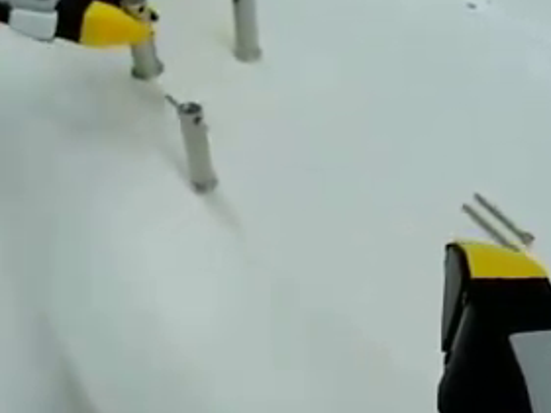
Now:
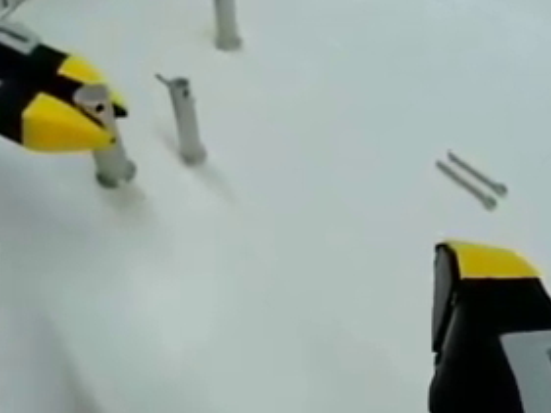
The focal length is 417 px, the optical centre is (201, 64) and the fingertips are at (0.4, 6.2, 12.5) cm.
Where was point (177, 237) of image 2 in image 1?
[184, 254]
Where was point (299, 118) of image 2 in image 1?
[319, 143]
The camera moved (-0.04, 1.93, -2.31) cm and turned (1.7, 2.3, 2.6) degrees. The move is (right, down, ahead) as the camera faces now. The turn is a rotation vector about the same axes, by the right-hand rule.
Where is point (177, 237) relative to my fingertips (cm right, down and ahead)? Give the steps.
In image 1: (184, 254)
Lens distortion: too large to triangulate
Depth by eye ≈ 22.6 cm
Right of the camera ≈ -1.4 cm
Down from the camera ≈ 10.0 cm
Offset = (right, down, depth) - fingertips = (-1.4, 10.0, 22.6) - (0.4, 6.2, 12.5) = (-1.8, 3.8, 10.1) cm
Is that point where the fingertips would close? no
